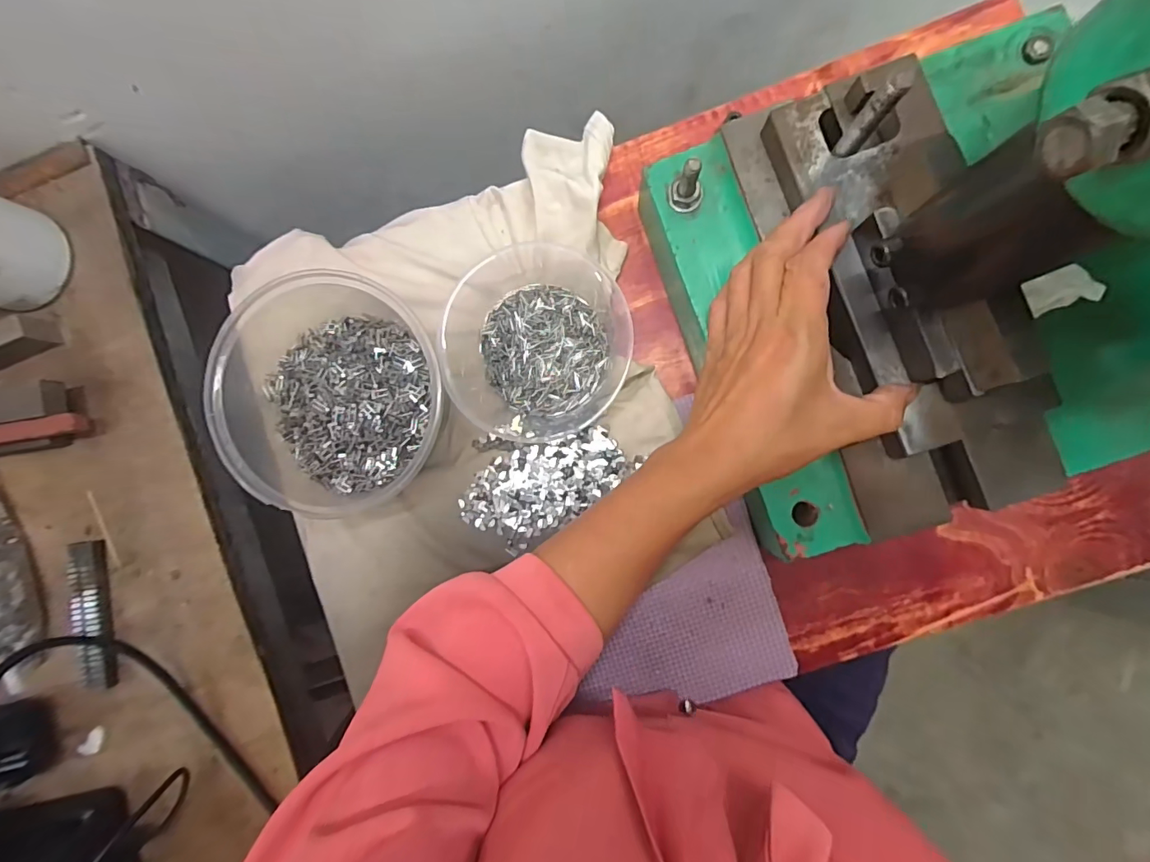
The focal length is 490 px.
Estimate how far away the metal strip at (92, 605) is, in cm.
32.2
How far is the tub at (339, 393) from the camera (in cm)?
31.4
